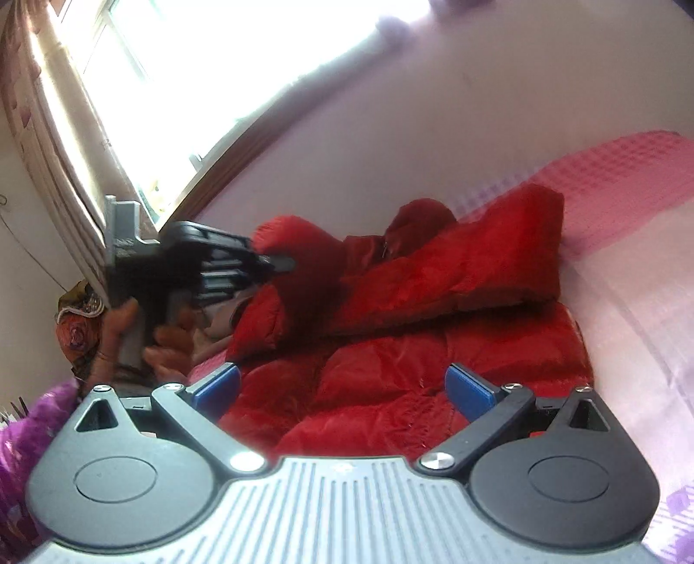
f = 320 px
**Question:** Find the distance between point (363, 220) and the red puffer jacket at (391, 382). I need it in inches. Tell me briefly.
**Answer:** Straight-line distance, point (363, 220) to the red puffer jacket at (391, 382): 20.7 inches.

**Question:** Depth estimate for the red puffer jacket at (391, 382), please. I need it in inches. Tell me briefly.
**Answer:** The red puffer jacket at (391, 382) sits 8.9 inches from the camera.

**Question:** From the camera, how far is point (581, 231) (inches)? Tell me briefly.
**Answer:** The z-distance from the camera to point (581, 231) is 10.7 inches.

